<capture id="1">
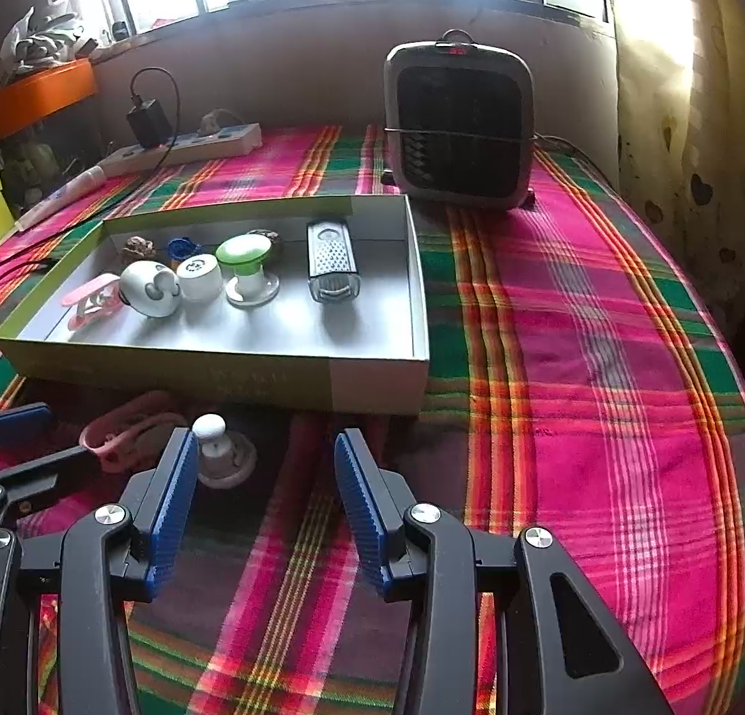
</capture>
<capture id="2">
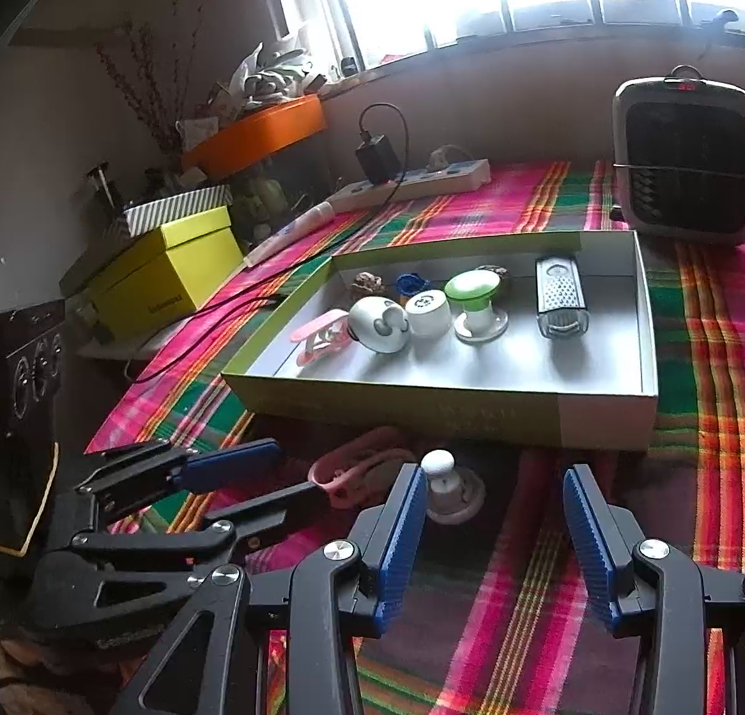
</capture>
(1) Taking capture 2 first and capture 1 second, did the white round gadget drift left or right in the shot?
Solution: left
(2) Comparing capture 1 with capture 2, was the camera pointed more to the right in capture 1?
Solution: yes
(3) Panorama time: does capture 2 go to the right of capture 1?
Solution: no
